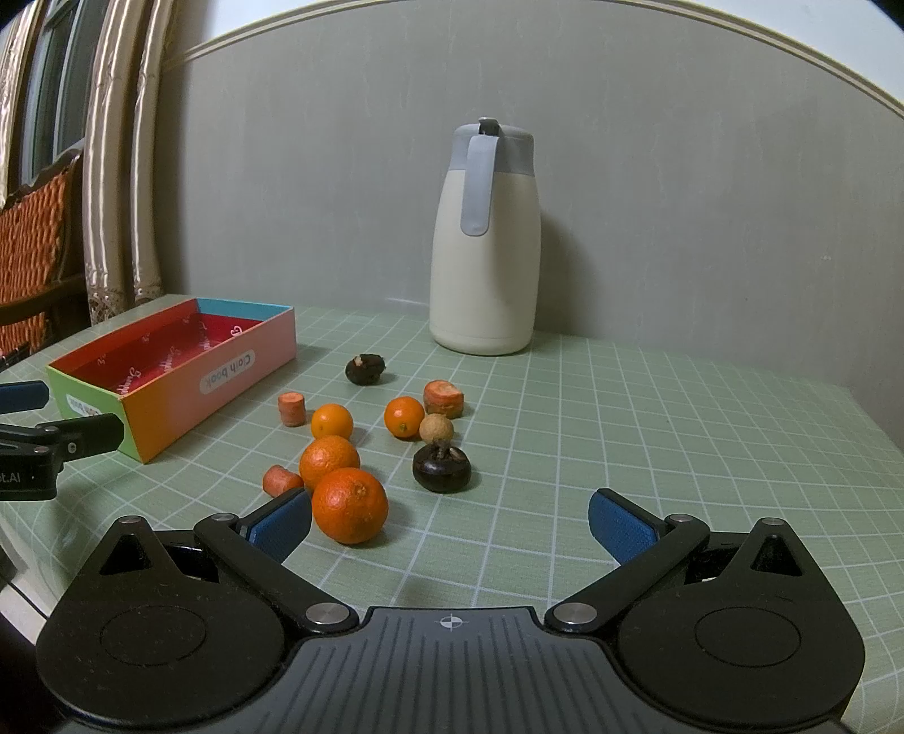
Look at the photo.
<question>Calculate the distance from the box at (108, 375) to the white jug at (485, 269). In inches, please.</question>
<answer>I get 17.1 inches.</answer>
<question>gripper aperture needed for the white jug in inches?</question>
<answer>roughly 4.7 inches</answer>
